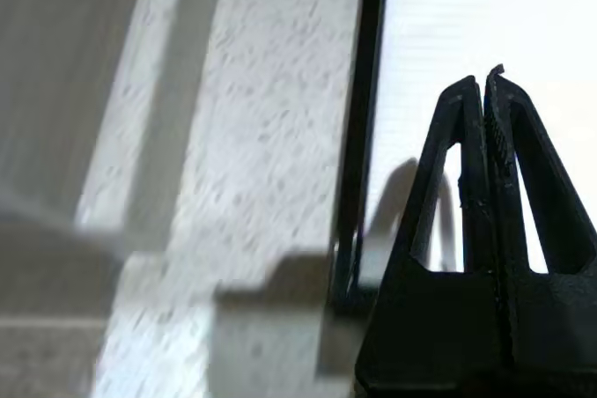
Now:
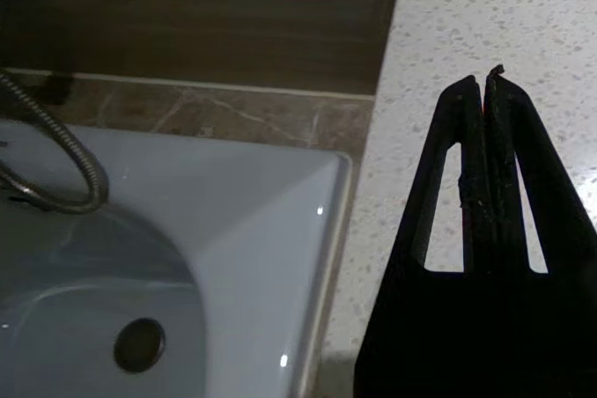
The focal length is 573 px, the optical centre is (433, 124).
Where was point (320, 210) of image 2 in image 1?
out of view
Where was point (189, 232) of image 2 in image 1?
out of view
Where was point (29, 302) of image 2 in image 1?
out of view
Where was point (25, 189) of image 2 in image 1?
out of view
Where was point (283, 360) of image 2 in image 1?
out of view
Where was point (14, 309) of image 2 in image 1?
out of view
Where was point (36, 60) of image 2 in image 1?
out of view
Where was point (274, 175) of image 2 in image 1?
out of view
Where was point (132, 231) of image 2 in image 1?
out of view
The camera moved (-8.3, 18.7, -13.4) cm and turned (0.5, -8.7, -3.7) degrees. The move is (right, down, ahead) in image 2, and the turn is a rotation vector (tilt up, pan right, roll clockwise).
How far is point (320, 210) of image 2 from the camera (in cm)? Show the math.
Match in image 1: out of view, so can't triangulate
Estimated depth: about 54.4 cm
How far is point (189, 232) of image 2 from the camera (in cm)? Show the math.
Match in image 1: out of view, so can't triangulate
Estimated depth: about 54.8 cm
